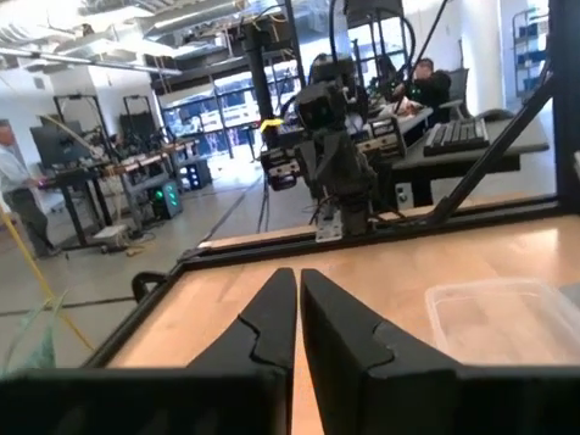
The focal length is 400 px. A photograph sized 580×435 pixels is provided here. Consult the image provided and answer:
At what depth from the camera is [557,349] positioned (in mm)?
394

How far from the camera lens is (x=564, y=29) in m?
0.609

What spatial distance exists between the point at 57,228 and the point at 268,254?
5.135 meters

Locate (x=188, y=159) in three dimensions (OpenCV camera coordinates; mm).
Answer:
(-1380, -788, 5251)

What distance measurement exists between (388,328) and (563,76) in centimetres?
73.4

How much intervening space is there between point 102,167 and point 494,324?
4.286 m

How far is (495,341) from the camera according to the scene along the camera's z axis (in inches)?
16.54

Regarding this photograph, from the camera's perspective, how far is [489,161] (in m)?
0.703

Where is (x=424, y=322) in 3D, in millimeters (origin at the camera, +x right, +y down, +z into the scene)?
(161, 127, 485)

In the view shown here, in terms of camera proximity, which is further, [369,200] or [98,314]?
[98,314]

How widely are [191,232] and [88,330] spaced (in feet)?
5.767

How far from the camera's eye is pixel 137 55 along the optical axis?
5204 mm

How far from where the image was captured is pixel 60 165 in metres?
3.936

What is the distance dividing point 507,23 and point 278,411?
17.132 ft

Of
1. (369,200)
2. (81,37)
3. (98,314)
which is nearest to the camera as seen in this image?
(369,200)

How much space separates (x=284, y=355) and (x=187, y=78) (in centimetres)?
550.3

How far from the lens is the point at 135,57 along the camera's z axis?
17.118 ft

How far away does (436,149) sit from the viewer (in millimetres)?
1049

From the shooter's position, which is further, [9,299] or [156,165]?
[156,165]

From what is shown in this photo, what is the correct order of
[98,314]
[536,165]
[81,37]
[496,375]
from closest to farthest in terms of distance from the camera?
[496,375]
[536,165]
[98,314]
[81,37]

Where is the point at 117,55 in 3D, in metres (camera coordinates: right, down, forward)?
(-2.305, -2.164, 5.110)

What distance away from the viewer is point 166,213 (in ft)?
15.658

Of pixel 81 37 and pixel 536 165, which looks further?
pixel 81 37
